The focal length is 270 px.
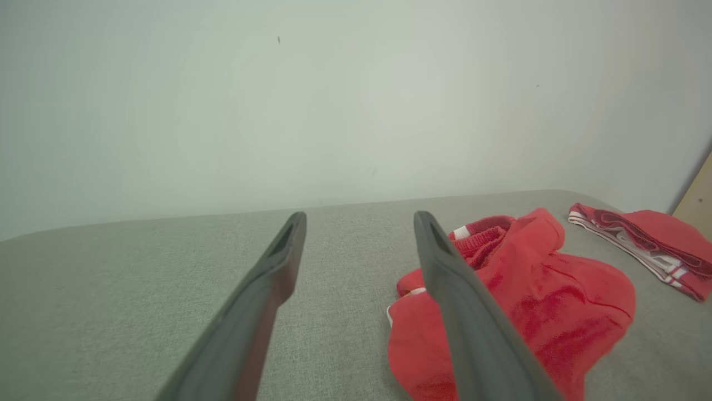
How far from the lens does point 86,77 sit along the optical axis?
399 millimetres

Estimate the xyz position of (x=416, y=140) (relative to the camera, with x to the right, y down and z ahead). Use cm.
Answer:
(13.4, -15.8, 58.7)

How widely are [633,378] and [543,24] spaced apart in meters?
0.643

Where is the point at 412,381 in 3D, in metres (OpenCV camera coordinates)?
(0.038, 0.115, 0.178)

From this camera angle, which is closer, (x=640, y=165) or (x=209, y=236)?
(x=209, y=236)

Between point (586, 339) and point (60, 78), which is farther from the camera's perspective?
point (60, 78)

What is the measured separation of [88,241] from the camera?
331mm

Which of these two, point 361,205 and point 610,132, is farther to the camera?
point 610,132

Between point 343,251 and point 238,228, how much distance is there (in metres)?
0.153

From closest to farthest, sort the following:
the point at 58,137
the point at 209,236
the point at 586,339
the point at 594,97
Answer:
the point at 586,339 → the point at 209,236 → the point at 58,137 → the point at 594,97

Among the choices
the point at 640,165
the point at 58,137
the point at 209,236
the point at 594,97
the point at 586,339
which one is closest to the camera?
the point at 586,339

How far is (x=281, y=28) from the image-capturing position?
1.434 feet

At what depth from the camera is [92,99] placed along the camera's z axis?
414 millimetres

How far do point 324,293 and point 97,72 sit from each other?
0.502m

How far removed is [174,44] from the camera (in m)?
0.411

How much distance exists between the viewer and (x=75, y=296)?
249mm

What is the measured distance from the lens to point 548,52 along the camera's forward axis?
22.25 inches

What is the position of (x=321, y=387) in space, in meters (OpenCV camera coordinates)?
(-0.025, 0.129, 0.193)

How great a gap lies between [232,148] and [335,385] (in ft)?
1.483

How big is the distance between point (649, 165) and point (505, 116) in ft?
2.092

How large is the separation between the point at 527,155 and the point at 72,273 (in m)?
0.878

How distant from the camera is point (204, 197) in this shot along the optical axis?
1.743ft

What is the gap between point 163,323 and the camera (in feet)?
0.747
